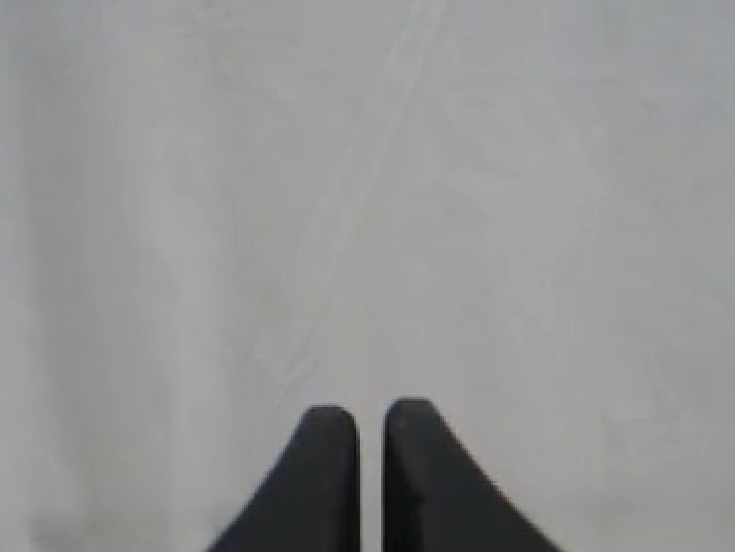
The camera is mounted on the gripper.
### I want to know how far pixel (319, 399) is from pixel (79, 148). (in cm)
27.3

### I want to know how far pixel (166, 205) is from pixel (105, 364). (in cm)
13.7

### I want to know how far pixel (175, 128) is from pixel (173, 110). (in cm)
1.4

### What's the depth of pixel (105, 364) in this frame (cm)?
76.8

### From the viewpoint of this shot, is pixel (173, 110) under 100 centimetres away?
Yes

